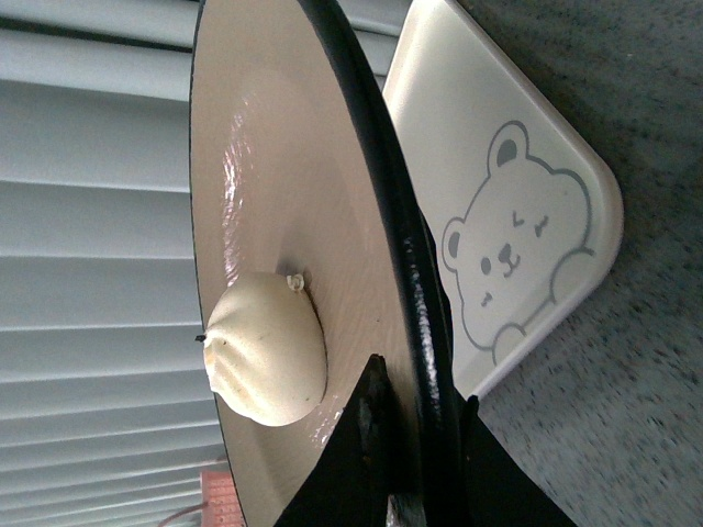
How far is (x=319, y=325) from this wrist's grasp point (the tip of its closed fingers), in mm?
62

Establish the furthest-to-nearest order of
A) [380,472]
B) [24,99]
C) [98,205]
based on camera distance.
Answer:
[98,205] > [24,99] > [380,472]

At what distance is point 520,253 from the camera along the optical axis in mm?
202

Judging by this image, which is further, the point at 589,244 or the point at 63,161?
the point at 63,161

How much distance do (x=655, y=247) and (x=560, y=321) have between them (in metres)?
0.047

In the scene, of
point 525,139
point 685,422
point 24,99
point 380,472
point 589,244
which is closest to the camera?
point 380,472

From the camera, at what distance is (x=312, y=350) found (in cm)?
15.4

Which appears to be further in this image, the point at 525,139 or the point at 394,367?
the point at 525,139

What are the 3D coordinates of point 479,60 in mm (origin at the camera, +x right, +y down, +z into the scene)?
(68, -111, 231)

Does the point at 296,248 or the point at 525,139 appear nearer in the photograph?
the point at 296,248

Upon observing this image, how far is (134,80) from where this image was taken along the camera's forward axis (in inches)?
14.12

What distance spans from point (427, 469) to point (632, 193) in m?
0.131

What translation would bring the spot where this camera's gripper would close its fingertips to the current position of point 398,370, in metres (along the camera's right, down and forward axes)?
(0.000, -0.005, -0.024)

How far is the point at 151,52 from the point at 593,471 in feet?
1.311

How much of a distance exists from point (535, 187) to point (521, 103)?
0.042m

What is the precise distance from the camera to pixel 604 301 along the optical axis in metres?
0.159

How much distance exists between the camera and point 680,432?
13.3 centimetres

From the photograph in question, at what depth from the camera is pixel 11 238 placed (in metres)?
0.457

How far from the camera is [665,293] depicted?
5.44 inches

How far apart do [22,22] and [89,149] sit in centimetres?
10.6

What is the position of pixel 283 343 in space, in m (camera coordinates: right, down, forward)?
(-0.023, 0.026, 0.152)

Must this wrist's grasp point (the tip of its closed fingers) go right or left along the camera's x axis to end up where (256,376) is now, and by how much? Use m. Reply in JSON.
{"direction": "left", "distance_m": 0.041}

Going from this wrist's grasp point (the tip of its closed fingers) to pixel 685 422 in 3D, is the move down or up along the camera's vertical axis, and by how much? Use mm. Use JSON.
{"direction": "down", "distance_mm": 24}

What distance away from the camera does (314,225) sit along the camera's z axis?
0.150m

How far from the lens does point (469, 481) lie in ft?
0.205

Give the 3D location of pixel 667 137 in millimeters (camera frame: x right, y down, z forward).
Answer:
(101, -42, 138)

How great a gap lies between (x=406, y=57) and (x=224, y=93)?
178 mm
